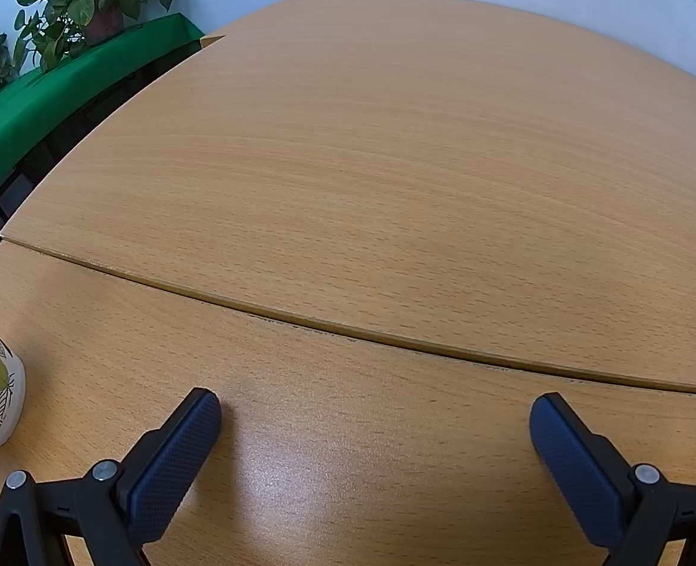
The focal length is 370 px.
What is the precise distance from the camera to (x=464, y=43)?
31.4 centimetres

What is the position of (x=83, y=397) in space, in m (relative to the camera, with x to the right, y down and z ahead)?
(-0.104, 0.044, 0.111)

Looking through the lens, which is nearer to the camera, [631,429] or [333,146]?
[631,429]

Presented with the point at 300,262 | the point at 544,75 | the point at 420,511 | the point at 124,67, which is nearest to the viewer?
the point at 420,511

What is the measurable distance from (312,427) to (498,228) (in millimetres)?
111

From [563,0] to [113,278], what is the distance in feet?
2.75

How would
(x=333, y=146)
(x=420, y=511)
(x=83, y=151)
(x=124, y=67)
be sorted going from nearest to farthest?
(x=420, y=511) → (x=333, y=146) → (x=83, y=151) → (x=124, y=67)

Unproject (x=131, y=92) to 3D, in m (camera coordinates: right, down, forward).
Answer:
(-0.557, -0.476, 0.719)

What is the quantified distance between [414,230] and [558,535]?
0.13 meters

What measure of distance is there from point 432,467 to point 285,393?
0.05 metres

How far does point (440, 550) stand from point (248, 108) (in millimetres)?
263

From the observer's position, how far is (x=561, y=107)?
223 millimetres

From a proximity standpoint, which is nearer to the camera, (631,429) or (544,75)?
(631,429)

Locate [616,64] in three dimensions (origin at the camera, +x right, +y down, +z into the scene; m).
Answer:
(0.361, -0.304, 0.334)

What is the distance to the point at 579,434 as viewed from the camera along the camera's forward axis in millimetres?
69

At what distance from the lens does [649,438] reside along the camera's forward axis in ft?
0.29

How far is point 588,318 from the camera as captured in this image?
118 mm

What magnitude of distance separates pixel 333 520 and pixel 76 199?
0.761 feet

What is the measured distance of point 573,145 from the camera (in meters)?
0.19

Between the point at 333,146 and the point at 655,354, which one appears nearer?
the point at 655,354

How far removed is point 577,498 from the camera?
0.06 meters

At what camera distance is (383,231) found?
150 mm

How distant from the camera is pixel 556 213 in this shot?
15.3cm
